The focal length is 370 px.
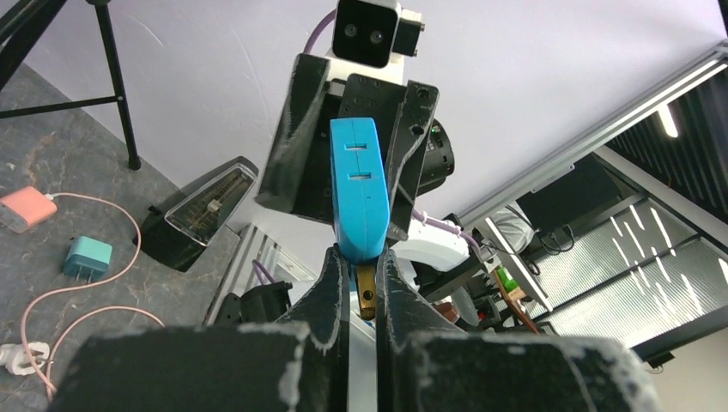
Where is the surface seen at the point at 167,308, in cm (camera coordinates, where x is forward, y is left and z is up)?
(53.6, 29.4, -14.6)

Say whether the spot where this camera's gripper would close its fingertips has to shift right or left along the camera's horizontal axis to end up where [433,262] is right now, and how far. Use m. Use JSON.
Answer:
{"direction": "right", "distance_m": 0.091}

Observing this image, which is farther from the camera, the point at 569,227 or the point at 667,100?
the point at 569,227

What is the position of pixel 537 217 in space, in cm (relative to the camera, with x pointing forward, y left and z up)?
(93.0, -42.0, -2.5)

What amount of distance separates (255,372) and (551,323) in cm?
458.3

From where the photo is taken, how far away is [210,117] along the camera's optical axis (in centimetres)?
69.4

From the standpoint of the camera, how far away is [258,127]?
2.327 feet

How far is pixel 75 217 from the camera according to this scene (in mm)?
501

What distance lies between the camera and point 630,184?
4.133 meters

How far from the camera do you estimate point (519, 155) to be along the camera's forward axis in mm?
755

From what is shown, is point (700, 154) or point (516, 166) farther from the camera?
point (700, 154)

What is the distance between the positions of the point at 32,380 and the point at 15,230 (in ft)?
0.583

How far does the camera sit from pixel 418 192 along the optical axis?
1.216 ft

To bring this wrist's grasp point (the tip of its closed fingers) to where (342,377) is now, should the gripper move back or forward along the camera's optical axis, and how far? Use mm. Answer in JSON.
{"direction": "back", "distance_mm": 98}

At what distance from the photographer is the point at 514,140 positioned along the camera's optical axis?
738mm

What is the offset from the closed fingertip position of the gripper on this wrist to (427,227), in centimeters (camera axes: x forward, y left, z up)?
(32.3, -7.5, -0.7)

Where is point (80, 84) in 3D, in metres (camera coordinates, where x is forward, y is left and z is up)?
(0.654, 0.515, 0.219)

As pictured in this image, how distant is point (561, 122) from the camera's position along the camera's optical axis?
0.723 meters

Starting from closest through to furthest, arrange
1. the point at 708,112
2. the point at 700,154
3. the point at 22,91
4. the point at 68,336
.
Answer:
1. the point at 68,336
2. the point at 22,91
3. the point at 708,112
4. the point at 700,154

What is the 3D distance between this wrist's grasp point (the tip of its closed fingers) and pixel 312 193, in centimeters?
9.4

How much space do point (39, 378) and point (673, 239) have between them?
4.871 m

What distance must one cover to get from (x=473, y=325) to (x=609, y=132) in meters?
1.486

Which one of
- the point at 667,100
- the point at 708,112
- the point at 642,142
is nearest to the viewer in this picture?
the point at 667,100

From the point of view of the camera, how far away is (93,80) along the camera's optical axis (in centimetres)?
65.2

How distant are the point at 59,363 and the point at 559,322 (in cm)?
439.5

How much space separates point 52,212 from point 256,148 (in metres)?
0.345

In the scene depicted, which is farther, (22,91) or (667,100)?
(667,100)
